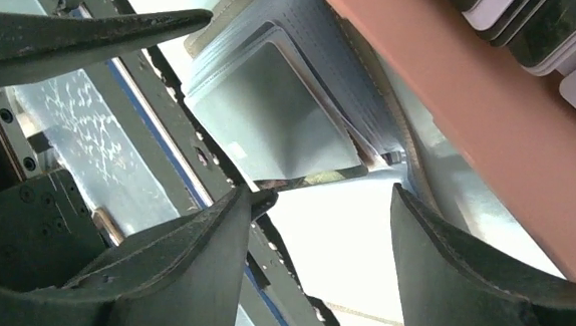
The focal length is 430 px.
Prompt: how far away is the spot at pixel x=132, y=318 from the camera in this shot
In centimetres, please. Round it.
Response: 6 cm or so.

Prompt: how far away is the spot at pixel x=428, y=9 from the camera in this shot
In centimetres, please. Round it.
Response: 8 cm or so.

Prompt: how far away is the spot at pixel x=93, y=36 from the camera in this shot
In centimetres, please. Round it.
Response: 13 cm or so.

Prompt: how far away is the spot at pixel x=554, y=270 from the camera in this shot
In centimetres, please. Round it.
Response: 12 cm or so.

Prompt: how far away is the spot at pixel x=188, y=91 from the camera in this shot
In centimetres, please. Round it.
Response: 20 cm or so.

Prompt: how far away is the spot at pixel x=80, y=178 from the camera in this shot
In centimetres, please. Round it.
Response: 65 cm or so.

